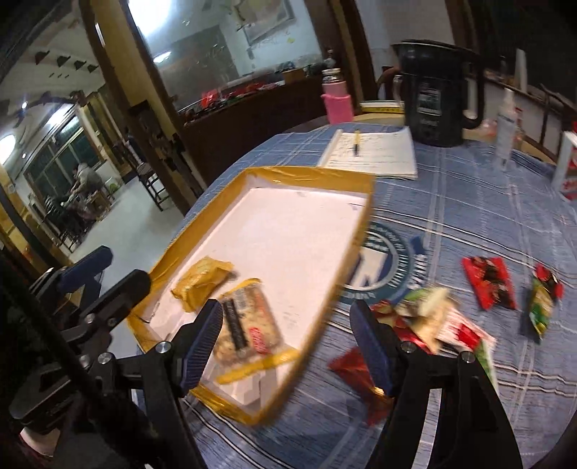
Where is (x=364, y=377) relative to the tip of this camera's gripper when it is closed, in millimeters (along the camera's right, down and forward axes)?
(56, 62, 5)

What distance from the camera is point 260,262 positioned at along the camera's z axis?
0.899ft

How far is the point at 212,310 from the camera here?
100 millimetres

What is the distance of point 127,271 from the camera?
167.7 centimetres

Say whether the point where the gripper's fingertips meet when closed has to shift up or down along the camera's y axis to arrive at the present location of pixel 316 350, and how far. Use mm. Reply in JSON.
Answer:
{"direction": "down", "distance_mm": 61}

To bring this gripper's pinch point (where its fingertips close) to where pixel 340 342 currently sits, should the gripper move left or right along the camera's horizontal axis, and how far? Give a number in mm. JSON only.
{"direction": "right", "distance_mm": 48}

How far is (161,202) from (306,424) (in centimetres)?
271.4

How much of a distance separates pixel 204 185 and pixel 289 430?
4.598 feet

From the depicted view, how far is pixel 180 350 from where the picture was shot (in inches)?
2.76

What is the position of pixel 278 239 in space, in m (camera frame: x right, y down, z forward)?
(-0.010, -0.006, 0.292)

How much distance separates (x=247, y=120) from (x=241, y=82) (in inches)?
12.85

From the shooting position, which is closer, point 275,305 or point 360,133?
point 275,305

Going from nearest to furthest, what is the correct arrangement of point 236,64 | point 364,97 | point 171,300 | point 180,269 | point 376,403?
point 376,403 < point 171,300 < point 180,269 < point 236,64 < point 364,97

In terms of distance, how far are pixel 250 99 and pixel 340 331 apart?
1.32 meters

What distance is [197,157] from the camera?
3.867ft

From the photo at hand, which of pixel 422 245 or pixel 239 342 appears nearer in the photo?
pixel 239 342

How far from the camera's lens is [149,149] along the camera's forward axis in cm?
103.4

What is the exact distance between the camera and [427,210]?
0.26 metres

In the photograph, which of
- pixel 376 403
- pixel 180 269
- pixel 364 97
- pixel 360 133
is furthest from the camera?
pixel 364 97

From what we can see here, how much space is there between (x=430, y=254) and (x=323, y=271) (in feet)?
0.41

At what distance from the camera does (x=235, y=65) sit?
1054mm

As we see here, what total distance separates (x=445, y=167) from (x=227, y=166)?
1241 millimetres

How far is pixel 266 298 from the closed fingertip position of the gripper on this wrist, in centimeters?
11.2

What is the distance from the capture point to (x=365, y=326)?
0.289 feet

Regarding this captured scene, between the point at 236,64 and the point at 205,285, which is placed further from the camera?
the point at 236,64

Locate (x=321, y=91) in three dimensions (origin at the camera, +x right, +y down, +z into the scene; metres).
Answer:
(0.243, -1.035, 1.242)

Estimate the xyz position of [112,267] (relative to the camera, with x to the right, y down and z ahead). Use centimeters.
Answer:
(-183.7, 25.4, 181.6)
